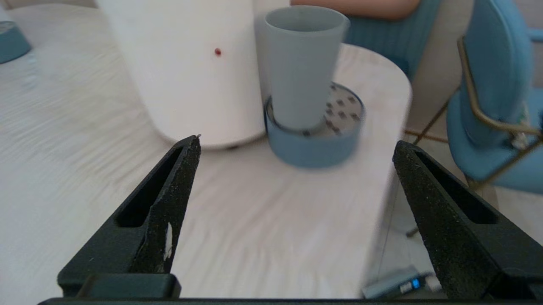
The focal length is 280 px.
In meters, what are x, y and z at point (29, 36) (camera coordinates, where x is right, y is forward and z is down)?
(-0.650, 0.733, -0.321)

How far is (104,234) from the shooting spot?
0.08 meters

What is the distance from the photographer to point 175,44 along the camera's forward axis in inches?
10.80

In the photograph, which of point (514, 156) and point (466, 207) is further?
point (514, 156)

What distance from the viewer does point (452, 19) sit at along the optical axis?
1.09m

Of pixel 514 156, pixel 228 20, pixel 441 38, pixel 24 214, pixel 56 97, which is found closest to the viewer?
pixel 228 20

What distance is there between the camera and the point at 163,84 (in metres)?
0.32

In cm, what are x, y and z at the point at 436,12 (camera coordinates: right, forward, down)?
(65.9, 108.9, -57.6)

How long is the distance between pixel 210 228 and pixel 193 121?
0.433ft

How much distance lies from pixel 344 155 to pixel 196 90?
0.19 metres

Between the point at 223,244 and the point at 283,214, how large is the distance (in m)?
0.07

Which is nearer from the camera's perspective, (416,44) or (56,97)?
(56,97)

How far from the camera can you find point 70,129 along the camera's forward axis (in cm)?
43.7

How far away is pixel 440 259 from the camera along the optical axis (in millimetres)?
95

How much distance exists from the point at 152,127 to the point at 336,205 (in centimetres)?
29.1

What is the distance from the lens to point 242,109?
0.33m

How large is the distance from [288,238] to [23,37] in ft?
2.60

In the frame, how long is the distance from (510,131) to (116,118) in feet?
2.75

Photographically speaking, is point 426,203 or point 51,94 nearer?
point 426,203

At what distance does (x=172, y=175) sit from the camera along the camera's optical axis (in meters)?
0.11

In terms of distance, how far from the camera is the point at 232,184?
1.090 feet

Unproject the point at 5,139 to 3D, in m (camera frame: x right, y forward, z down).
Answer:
(-0.422, 0.432, -0.026)

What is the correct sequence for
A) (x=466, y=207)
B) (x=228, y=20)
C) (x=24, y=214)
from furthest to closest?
(x=24, y=214) → (x=228, y=20) → (x=466, y=207)
